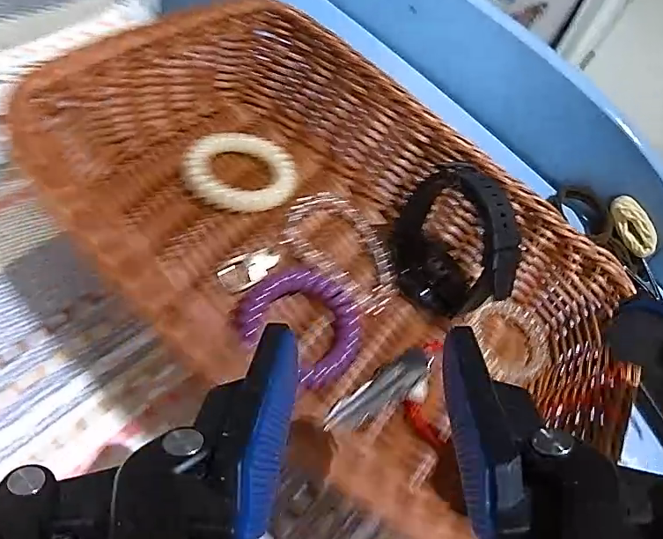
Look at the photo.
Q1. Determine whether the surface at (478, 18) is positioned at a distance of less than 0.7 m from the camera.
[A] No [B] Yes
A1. B

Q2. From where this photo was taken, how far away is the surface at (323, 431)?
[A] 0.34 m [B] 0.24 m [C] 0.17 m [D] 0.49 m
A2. C

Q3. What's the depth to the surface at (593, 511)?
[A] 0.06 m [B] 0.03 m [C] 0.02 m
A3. A

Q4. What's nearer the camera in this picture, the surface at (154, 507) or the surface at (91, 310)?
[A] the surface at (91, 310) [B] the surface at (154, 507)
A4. B

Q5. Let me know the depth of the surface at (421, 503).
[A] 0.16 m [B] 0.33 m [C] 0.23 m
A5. A

